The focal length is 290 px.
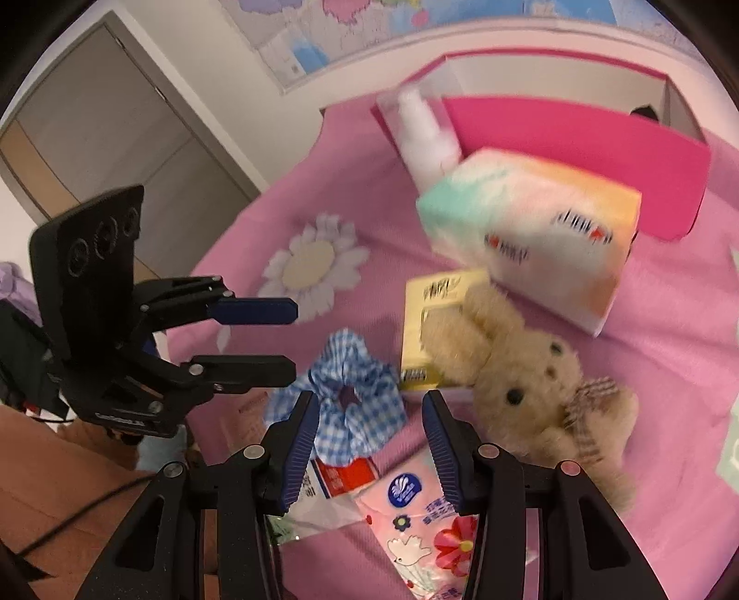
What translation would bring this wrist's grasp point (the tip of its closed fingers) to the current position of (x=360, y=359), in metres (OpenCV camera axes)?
(-0.007, -0.018, 0.019)

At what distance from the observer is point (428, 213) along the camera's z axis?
0.161 m

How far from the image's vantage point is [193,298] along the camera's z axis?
0.159 metres

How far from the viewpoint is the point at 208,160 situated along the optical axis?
1031mm

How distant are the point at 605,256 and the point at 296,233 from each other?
0.306m

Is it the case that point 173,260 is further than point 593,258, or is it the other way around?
point 173,260

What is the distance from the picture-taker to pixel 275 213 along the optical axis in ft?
1.256

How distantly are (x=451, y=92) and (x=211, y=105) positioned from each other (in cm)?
122.8

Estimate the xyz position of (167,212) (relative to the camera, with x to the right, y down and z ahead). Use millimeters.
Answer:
(-959, -532, 1012)

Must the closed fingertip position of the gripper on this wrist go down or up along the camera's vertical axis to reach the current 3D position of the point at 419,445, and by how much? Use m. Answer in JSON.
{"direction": "down", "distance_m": 0.028}

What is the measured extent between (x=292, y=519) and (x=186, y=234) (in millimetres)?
1410

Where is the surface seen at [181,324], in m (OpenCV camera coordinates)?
(-0.126, -0.001, 0.159)

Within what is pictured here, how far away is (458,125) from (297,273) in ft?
0.656

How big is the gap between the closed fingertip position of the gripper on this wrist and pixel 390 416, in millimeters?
11

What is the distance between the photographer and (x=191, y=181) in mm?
1030

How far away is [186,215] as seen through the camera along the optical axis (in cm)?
108.2

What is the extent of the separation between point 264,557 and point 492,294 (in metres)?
0.131

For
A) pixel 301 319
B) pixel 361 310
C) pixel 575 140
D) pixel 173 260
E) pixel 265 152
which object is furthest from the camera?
pixel 173 260

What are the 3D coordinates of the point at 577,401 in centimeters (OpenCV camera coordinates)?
(7.6, 2.8, 8.2)

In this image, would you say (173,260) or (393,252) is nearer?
(393,252)

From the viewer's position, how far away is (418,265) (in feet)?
0.681

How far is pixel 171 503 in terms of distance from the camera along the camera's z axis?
4.8cm

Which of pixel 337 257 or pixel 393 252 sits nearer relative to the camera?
pixel 393 252

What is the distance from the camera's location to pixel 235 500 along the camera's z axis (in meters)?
0.055

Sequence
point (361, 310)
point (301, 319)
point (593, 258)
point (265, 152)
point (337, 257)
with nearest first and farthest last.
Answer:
point (593, 258) → point (361, 310) → point (301, 319) → point (337, 257) → point (265, 152)

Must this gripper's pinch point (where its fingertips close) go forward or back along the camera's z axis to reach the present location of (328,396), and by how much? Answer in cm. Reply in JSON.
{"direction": "forward", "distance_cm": 2.2}

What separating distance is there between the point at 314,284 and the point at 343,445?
0.511 feet
